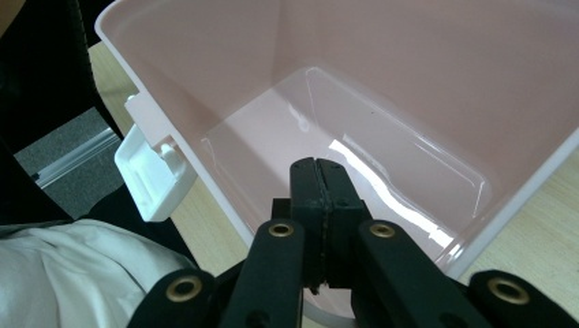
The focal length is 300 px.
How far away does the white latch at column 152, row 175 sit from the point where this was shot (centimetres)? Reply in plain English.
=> Relative to the camera, the white latch at column 152, row 175 sits at a depth of 13.5 centimetres.
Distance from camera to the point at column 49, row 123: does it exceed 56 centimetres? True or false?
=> True
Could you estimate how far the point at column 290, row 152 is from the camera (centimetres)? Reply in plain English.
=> From the lens, the point at column 290, row 152 is about 25.1 centimetres away.
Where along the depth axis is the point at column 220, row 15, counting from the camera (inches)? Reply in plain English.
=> The camera is separated from the point at column 220, row 15 by 8.6 inches.
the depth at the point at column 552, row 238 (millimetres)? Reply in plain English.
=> The depth of the point at column 552, row 238 is 183 millimetres.
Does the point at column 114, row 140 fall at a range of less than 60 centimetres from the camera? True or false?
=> False
